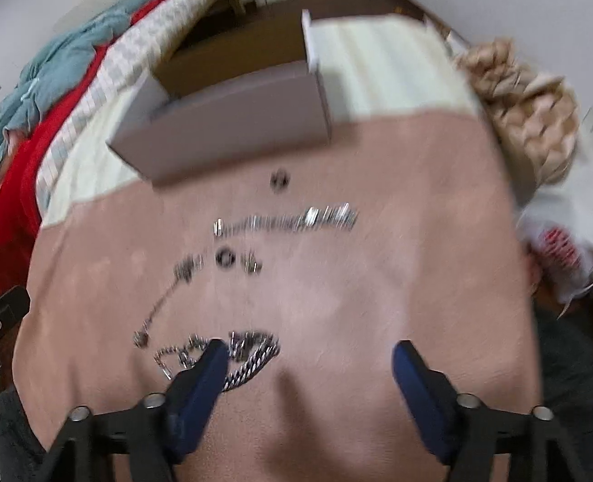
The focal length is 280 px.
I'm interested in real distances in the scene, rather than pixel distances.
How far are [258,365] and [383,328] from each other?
78 millimetres

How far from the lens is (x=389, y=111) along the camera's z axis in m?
0.217

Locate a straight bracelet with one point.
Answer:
(285, 223)

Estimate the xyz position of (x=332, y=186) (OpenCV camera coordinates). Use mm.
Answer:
(26, -39, 197)

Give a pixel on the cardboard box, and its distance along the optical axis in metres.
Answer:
(230, 130), 0.209 metres

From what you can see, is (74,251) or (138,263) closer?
(138,263)

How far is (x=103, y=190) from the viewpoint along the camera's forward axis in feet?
0.905

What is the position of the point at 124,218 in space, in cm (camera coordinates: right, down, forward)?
(-17.3, -2.7, 24.5)

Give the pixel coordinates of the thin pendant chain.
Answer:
(162, 301)

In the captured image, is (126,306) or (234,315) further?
(126,306)

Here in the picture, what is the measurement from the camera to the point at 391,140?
203 millimetres

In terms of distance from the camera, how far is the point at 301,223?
0.190 metres

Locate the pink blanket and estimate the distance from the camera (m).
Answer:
[358,280], 0.165 m

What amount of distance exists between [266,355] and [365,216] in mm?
109

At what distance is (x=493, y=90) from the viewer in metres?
0.467

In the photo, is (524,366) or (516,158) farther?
(516,158)

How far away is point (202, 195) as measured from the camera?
0.225m

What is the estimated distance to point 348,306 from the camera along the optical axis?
0.160 meters

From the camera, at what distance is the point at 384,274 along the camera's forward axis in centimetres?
16.2

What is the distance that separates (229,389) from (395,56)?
0.350 m

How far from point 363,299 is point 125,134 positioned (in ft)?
0.737
